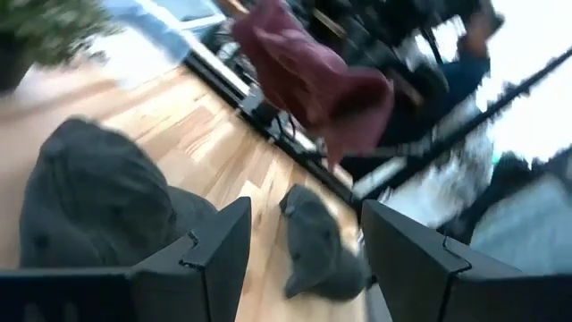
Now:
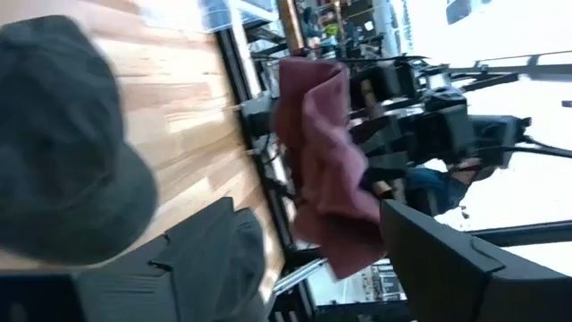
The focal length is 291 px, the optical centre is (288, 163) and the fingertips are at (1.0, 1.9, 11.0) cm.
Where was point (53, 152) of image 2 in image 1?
[124, 215]
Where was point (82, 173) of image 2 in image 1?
[153, 221]
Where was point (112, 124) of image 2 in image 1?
[151, 173]
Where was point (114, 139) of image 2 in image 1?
[160, 183]
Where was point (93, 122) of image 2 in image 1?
[137, 179]
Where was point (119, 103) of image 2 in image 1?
[146, 157]
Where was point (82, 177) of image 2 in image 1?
[155, 224]
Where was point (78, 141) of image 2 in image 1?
[136, 198]
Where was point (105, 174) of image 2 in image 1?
[170, 213]
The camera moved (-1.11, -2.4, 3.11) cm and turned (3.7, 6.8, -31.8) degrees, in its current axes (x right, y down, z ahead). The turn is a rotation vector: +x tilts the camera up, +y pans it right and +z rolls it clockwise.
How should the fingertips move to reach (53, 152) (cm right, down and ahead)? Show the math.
Same point in image 1: (124, 215)
Lens distortion: small
Corrected for the turn = (124, 215) rotated by (-3.7, -6.8, 31.8) degrees = (67, 126)
Parallax in y = 126 − 152 = -26 px
Pixels from centre = 126 − 163 = -37 px
Depth = (focal length × move down − pixels from centre × move ahead) ÷ parallax = (291 × (-2.4) − (-37) × 3.11) ÷ (-26) = (-698.4 − (-115.07)) ÷ (-26) = -583.33 ÷ (-26) = 22.4 cm
Right of the camera ≈ -18.4 cm
Down from the camera ≈ -0.9 cm
Offset = (right, down, depth) − fingertips = (-18.4, -0.9, 22.4) − (1.0, 1.9, 11.0) = (-19.4, -2.8, 11.4) cm
If I closed now, would that point be between the fingertips? no
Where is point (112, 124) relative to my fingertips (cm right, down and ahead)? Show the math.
Same point in image 1: (151, 173)
Lens distortion: small
Corrected for the turn = (151, 173) rotated by (-3.7, -6.8, 31.8) degrees = (120, 104)
Parallax in y = 104 − 124 = -20 px
Pixels from centre = 104 − 163 = -59 px
Depth = (focal length × move down − pixels from centre × move ahead) ÷ parallax = (291 × (-2.4) − (-59) × 3.11) ÷ (-20) = (-698.4 − (-183.49)) ÷ (-20) = -514.91 ÷ (-20) = 25.7 cm
Right of the camera ≈ -15.7 cm
Down from the camera ≈ -3.5 cm
Offset = (right, down, depth) − fingertips = (-15.7, -3.5, 25.7) − (1.0, 1.9, 11.0) = (-16.7, -5.4, 14.7) cm
If I closed now, would that point be between the fingertips? no
